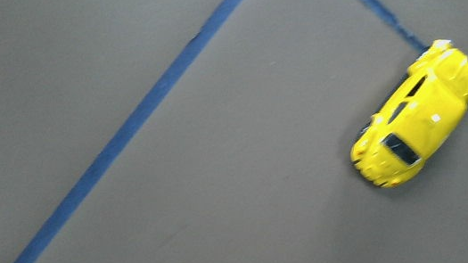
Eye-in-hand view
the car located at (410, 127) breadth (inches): 2
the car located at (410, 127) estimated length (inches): 4
